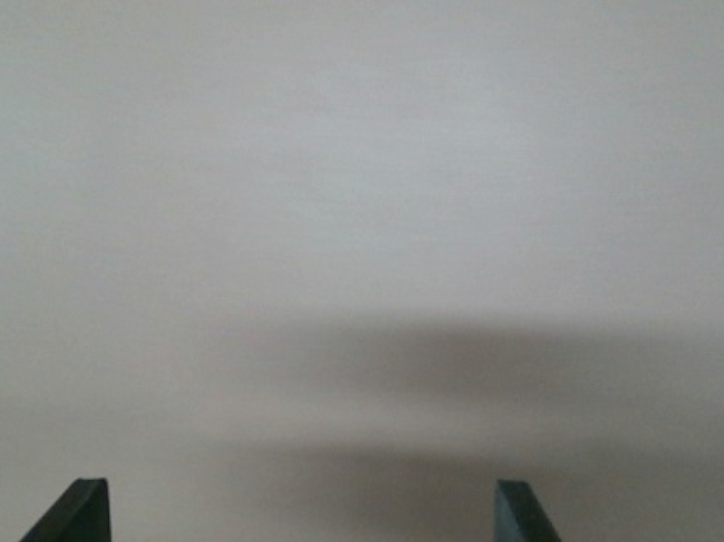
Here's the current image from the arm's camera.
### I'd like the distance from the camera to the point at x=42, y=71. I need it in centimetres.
31.5 centimetres

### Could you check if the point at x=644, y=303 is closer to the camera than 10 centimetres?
no

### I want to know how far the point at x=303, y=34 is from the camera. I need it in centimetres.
29.7 centimetres

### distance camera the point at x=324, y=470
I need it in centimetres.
31.1 centimetres

